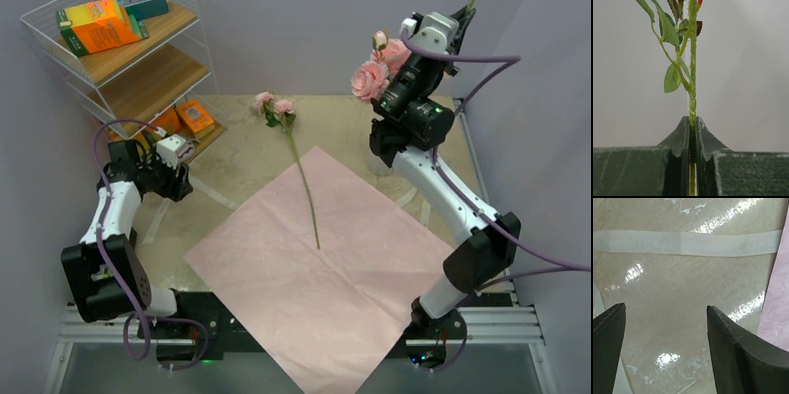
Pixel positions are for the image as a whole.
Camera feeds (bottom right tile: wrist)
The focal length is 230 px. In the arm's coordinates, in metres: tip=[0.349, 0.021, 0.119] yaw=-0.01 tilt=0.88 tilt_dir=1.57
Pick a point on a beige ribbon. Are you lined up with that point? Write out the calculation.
Beige ribbon: pixel (680, 242)
Where the gripper would land if lowered straight down: (670, 297)
Error right in the picture ≈ 0.011 m
Error up in the picture ≈ 0.061 m
Picture right, in the arm's axes = (cos(yaw), sin(yaw)) = (cos(-0.01), sin(-0.01)) = (1.000, -0.010)
Picture up, in the arm's axes = (-sin(yaw), cos(yaw)) = (0.010, 1.000)
Move = error right × picture right + error up × picture up = 0.011 × (1.000, -0.010) + 0.061 × (0.010, 1.000) = (0.012, 0.061) m
Target = tip + move = (0.349, 0.021) + (0.012, 0.061) = (0.361, 0.082) m
Length of the move = √(0.012² + 0.061²) = 0.062 m
Lined up (within 0.02 m)? 0.062 ≥ 0.02, so no
